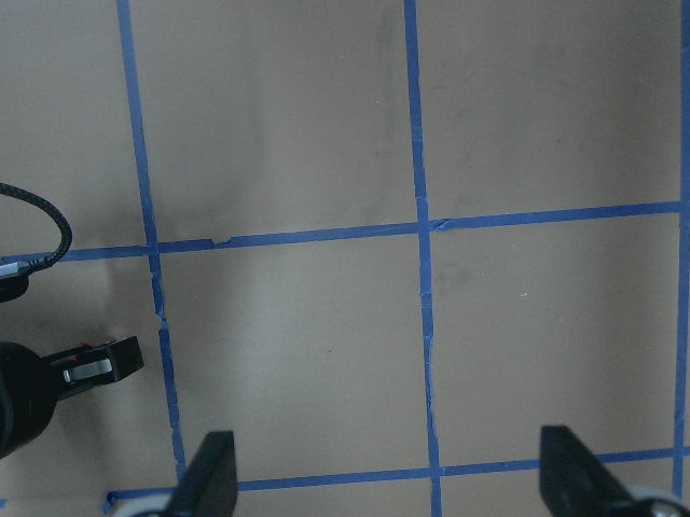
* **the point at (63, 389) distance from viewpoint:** 36.2 cm
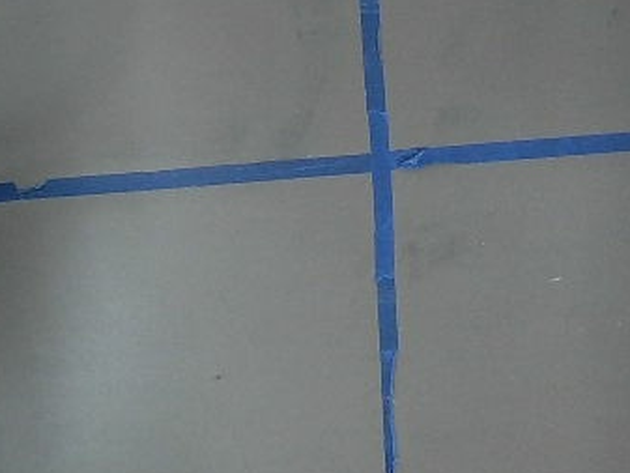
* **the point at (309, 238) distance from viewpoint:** 45.8 cm
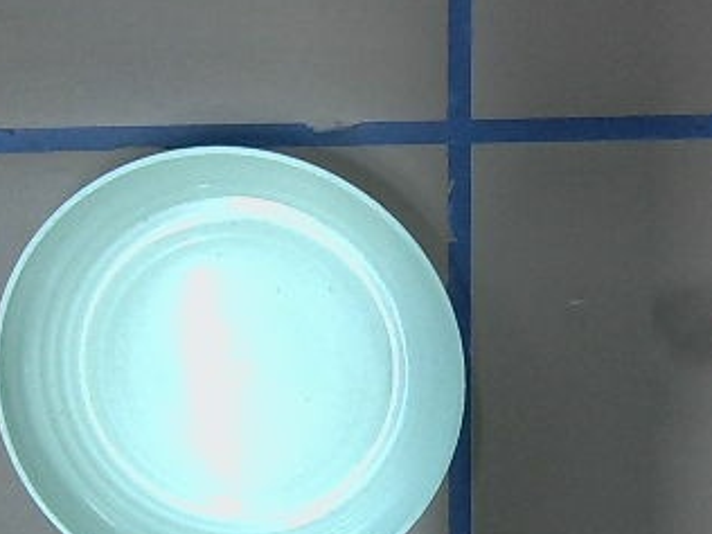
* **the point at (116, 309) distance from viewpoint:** 45.6 cm
